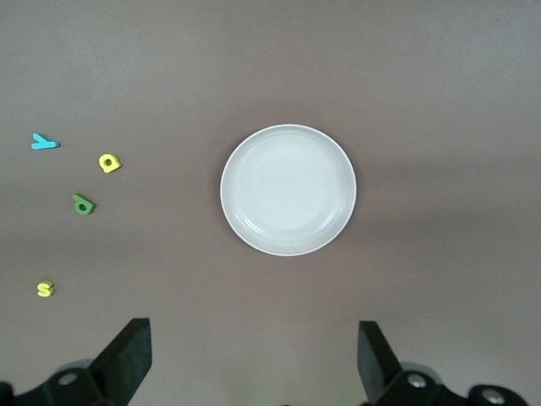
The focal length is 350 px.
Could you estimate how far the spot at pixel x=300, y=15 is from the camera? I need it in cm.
47.2 cm, roughly.
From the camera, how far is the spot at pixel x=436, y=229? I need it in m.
The depth is 0.555 m.
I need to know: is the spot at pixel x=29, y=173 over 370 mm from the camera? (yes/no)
yes
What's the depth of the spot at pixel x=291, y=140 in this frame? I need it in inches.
20.1 in from the camera.
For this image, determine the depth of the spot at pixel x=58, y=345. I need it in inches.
That's 24.4 in.
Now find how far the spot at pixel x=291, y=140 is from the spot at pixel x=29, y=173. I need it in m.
My estimate is 0.394 m.
